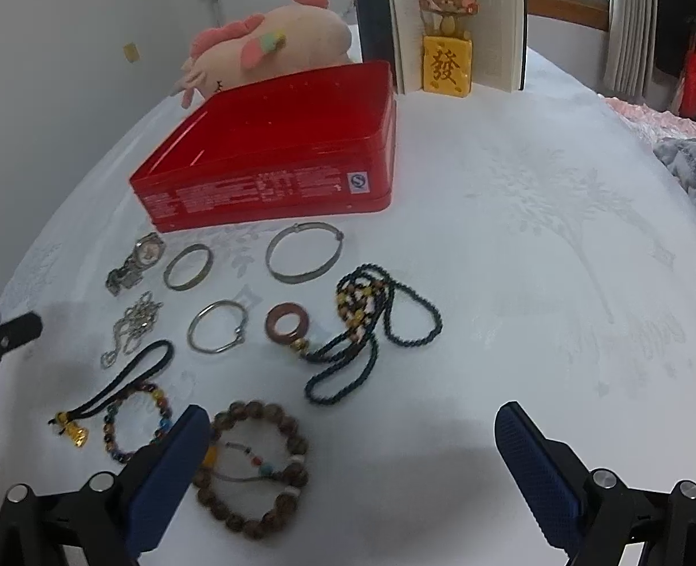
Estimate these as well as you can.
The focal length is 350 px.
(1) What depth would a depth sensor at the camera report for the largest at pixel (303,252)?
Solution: roughly 26.7cm
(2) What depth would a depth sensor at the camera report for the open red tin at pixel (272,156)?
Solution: roughly 25.3cm
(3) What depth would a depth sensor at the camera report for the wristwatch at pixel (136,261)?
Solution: roughly 29.9cm
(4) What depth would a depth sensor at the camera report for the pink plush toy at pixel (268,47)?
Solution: roughly 44.4cm
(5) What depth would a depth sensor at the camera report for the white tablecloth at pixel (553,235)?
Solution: roughly 23.5cm
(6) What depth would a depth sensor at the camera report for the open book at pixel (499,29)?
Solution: roughly 36.7cm
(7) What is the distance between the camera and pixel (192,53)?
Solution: roughly 45.5cm
